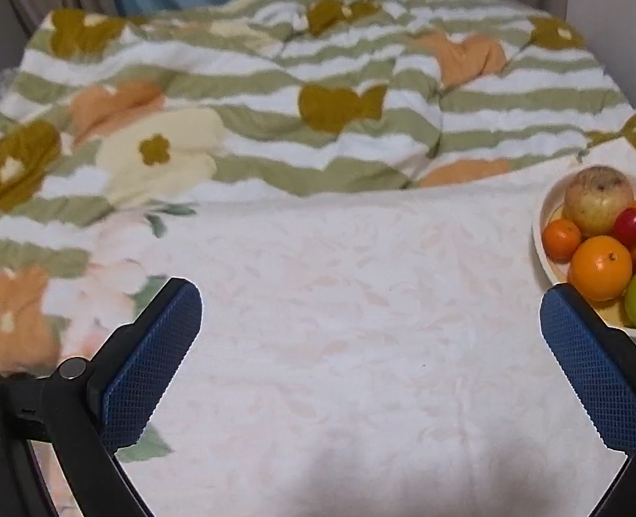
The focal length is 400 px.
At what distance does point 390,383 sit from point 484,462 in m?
0.097

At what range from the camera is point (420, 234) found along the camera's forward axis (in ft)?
1.213

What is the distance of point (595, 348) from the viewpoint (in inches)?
3.00

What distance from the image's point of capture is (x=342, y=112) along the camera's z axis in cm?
71.0

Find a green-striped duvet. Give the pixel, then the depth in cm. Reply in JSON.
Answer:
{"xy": [271, 120], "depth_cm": 73.0}

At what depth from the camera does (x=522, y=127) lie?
26.71 inches

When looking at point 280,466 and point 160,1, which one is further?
point 160,1

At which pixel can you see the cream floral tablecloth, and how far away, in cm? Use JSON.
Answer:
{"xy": [375, 357], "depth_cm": 31.3}

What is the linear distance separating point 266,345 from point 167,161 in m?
0.519

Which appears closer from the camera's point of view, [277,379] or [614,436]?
[614,436]

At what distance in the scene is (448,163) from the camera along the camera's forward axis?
63.9cm

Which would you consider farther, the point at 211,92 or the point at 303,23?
the point at 303,23

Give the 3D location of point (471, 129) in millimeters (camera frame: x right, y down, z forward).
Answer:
(295, -244, 707)

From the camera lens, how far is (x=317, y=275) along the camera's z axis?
0.361 meters

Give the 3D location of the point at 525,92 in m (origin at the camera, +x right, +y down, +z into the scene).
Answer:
(0.452, -0.349, 0.738)

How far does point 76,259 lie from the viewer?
631 millimetres

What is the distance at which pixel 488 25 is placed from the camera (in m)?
0.890

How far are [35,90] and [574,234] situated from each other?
118.5 cm

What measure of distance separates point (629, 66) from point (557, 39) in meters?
0.244
